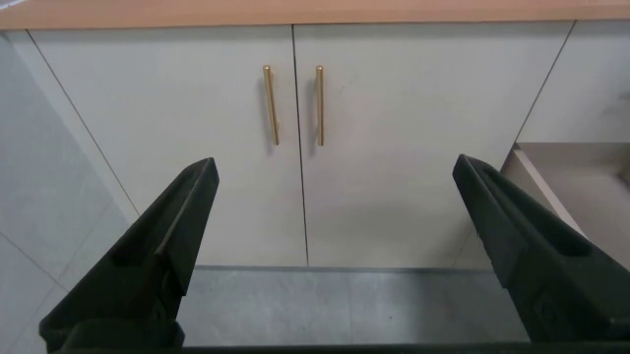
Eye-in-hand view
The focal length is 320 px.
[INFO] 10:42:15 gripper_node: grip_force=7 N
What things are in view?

Cabinet doors, handles, countertop, open drawer, floor, gripper fingers

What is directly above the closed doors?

A wood-toned countertop is directly above the closed doors.

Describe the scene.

A white cabinet with two closed doors and slim brass-colored handles stands under a wood-toned top. An open drawer is partly visible on the right, and the floor is grey. Two black gripper fingers reach in from the lower left and right.

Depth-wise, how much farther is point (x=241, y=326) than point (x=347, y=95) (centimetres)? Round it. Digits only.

40

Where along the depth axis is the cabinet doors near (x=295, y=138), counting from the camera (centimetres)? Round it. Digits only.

62

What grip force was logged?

7 N

